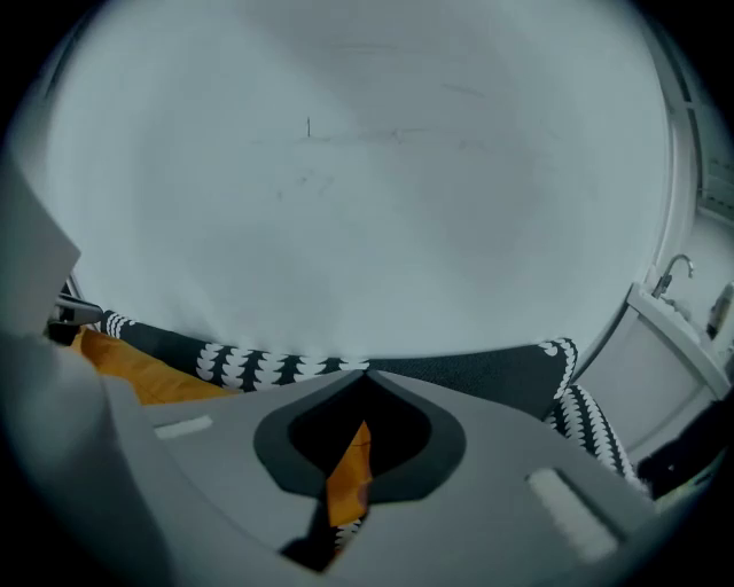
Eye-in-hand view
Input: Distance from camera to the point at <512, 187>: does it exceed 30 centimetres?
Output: Nope
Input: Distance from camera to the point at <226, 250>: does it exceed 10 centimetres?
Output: Yep
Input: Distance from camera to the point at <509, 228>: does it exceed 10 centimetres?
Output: Yep
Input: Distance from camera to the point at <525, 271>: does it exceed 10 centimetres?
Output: Yep
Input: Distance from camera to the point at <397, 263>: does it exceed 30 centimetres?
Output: Nope
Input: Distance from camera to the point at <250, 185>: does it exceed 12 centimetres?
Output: Yep
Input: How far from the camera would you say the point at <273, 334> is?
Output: 24.9 centimetres
